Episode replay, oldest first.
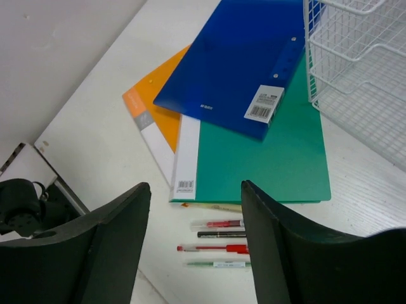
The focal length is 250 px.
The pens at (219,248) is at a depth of 38 centimeters.
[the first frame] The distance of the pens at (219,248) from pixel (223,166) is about 13 centimeters.
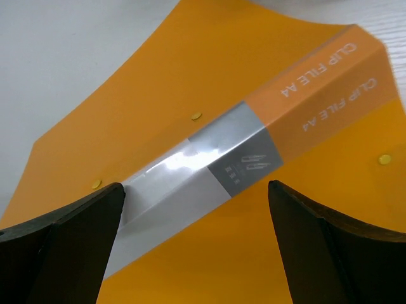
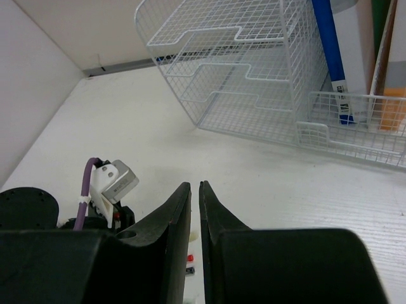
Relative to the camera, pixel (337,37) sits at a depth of 28 centimeters.
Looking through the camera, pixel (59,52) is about 85 centimeters away.
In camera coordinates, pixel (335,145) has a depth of 39 centimeters.
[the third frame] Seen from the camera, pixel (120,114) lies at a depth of 68 centimeters.
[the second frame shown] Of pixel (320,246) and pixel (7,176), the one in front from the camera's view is pixel (320,246).
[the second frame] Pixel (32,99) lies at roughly 50 centimeters from the camera.
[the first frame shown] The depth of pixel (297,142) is 39 centimeters.
